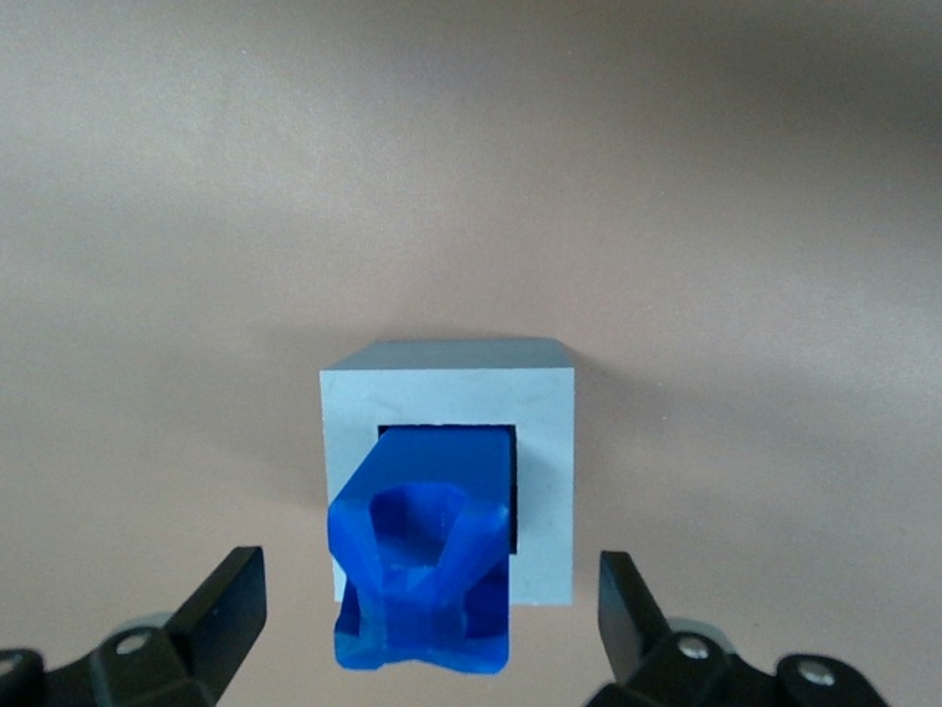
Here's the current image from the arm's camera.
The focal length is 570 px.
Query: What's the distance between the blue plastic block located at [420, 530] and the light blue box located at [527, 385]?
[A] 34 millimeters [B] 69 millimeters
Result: [B] 69 millimeters
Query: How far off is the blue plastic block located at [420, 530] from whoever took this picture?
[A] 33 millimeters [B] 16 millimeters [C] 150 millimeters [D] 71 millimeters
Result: [C] 150 millimeters
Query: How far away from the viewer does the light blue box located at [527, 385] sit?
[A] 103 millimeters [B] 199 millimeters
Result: [B] 199 millimeters
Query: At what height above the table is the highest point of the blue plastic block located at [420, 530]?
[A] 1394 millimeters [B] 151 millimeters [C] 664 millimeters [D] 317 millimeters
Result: [B] 151 millimeters
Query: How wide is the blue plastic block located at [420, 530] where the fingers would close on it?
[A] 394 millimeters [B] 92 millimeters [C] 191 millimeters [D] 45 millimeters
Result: [D] 45 millimeters
